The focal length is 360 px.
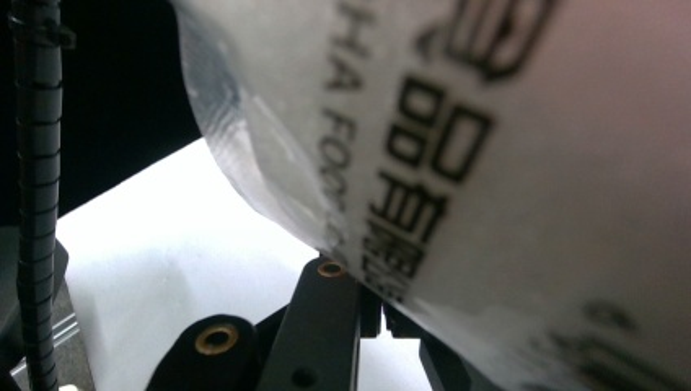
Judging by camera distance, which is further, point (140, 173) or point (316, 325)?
point (140, 173)

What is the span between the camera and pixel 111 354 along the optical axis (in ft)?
0.72

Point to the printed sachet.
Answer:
(507,163)

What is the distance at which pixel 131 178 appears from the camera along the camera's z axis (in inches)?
13.42

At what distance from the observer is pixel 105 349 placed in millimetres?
222

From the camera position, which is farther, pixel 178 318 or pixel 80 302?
pixel 80 302

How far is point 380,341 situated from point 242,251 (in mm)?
119

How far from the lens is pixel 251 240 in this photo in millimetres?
261

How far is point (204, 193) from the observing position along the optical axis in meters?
0.31

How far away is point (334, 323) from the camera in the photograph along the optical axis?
2.61 inches

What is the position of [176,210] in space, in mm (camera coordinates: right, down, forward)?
(-141, 13, 297)

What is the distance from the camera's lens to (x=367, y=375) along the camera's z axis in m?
0.18

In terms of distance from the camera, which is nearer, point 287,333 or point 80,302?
point 287,333

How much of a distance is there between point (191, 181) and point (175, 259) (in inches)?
3.36

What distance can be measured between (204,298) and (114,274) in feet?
0.28

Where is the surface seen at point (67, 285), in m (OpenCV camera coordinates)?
(-0.207, 0.068, 0.262)

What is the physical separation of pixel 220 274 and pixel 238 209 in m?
0.06

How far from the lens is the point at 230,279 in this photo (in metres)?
0.24
